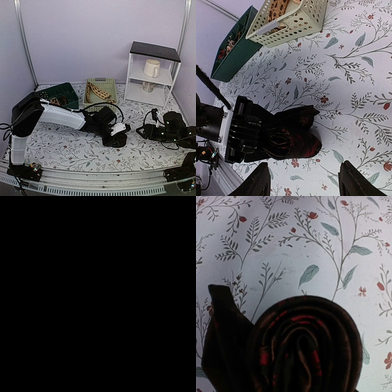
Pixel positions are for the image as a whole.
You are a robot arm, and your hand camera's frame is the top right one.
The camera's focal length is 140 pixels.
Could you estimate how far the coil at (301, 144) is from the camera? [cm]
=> 18.0 cm.
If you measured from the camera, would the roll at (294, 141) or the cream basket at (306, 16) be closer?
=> The roll.
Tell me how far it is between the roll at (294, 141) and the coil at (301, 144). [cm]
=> 1.4 cm.
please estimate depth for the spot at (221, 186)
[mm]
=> 404 mm.
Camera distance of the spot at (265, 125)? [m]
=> 0.192 m.
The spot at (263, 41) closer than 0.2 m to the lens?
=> No.
